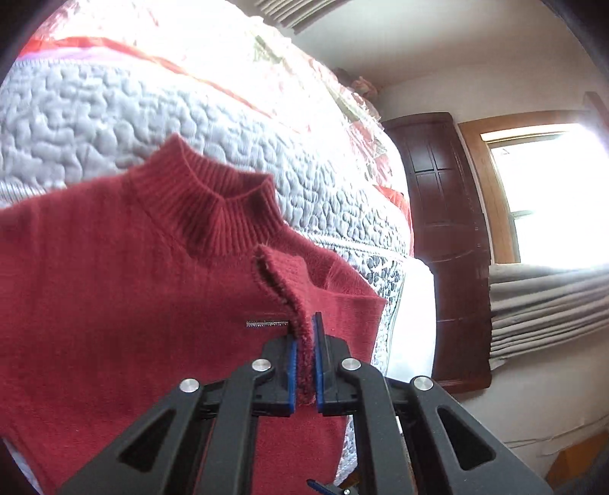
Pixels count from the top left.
From the viewpoint of this photo, the dark wooden door at (448, 244) is 1138 mm away.
The scene depth at the spot at pixel (197, 388) is 65 mm.
How much farther the spot at pixel (498, 204) is than the spot at pixel (429, 303) from the camera: 282 mm.
The distance from the camera to the spot at pixel (143, 388) is 147 mm.
From the lens, the spot at pixel (449, 325) is about 1086 mm away.
